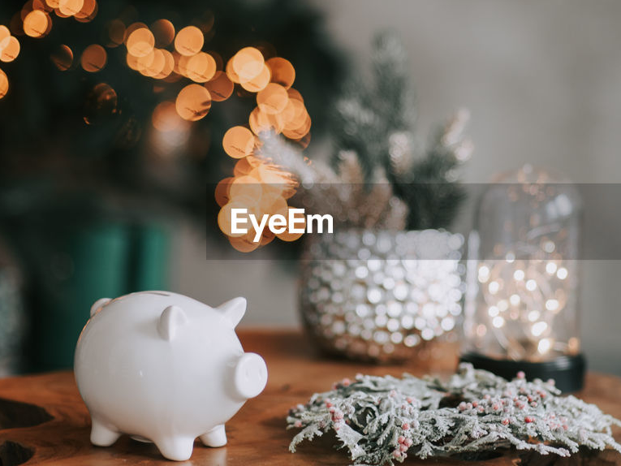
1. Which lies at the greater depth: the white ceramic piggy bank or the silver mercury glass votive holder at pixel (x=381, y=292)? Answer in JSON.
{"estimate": "silver mercury glass votive holder"}
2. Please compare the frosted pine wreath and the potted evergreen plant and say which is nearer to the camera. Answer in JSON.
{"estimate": "frosted pine wreath"}
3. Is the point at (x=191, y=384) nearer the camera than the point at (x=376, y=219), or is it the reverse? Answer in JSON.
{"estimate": "point at (x=191, y=384)"}
